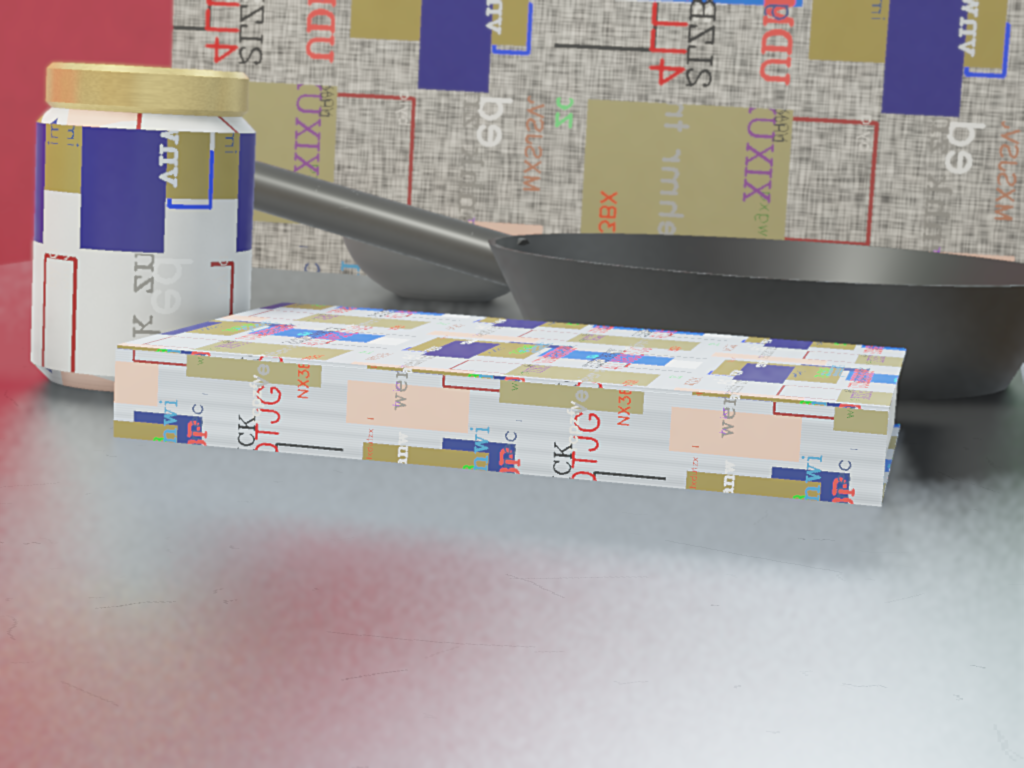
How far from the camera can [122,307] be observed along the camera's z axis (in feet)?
2.236

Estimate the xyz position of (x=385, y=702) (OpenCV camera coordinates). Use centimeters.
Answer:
(-2.2, 5.4, 35.4)

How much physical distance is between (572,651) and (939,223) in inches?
36.81

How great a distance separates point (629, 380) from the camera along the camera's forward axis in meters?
0.581

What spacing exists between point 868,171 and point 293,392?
0.764 metres

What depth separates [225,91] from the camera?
691 mm

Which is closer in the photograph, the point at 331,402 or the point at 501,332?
the point at 331,402

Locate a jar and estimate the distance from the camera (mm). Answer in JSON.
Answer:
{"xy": [137, 211], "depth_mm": 677}

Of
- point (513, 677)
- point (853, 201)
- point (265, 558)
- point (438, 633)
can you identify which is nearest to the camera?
point (513, 677)

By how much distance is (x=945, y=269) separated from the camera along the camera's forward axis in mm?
930

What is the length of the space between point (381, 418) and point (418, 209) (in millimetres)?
343

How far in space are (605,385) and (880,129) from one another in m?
0.756

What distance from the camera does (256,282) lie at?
110.7cm

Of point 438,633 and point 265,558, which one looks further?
point 265,558

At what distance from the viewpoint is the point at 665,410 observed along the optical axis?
1.861ft

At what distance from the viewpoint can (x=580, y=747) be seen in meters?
0.335

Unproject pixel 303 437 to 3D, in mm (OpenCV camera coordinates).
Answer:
(-59, 15, 591)

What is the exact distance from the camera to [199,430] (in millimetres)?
597
